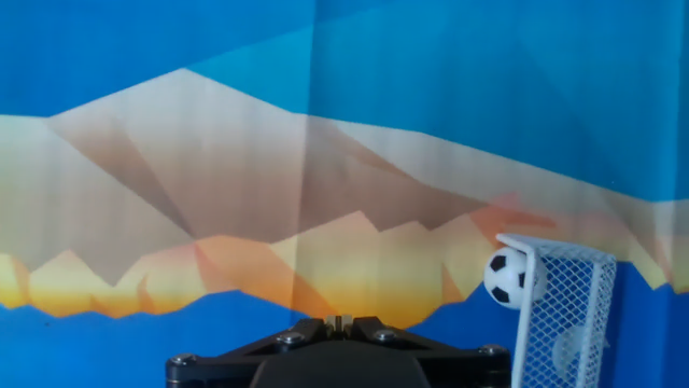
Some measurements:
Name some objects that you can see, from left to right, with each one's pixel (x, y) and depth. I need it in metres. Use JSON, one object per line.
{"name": "black and white soccer ball", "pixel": [505, 272], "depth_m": 0.266}
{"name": "white toy soccer goal", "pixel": [561, 342], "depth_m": 0.293}

